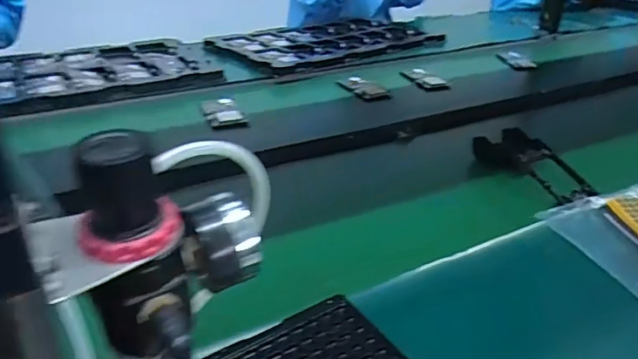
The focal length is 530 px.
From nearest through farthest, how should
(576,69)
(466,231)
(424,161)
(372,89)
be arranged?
(466,231)
(424,161)
(372,89)
(576,69)

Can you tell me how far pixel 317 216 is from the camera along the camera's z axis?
763 millimetres

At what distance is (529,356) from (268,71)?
754 mm

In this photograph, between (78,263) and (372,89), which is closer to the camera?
(78,263)

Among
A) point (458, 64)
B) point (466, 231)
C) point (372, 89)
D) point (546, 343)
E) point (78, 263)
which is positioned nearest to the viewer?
point (78, 263)

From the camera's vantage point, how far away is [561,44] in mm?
1726

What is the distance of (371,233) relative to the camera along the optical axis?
0.766 meters

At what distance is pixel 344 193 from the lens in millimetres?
801

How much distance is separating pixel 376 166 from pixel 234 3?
3.395 ft

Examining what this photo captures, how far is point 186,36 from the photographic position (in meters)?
1.621

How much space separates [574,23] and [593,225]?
1.580 meters

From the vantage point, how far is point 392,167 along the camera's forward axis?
84.4 centimetres

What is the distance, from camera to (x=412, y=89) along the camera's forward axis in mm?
1122

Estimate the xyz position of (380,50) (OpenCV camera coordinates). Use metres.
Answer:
(0.148, -0.312, 1.272)

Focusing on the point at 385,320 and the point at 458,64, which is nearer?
the point at 385,320

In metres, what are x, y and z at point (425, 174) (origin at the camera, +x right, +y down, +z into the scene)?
(0.167, -0.008, 0.826)

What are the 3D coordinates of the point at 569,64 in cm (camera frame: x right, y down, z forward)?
(97.1, -44.7, 204.2)

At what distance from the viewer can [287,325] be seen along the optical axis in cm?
44.1

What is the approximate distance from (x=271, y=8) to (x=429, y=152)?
1020mm

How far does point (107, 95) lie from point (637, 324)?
903 mm

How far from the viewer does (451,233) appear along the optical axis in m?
0.755

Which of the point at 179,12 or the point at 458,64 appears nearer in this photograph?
the point at 458,64

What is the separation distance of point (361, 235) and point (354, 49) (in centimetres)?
64.6
